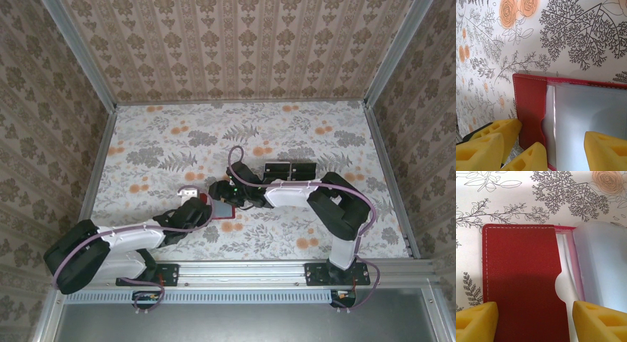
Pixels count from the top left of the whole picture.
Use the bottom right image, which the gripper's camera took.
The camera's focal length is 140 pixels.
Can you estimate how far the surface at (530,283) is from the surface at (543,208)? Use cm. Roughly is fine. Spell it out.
Seven centimetres.

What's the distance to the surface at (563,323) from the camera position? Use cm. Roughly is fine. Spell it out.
Ten centimetres.

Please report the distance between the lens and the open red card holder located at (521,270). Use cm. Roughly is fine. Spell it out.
Ten centimetres.

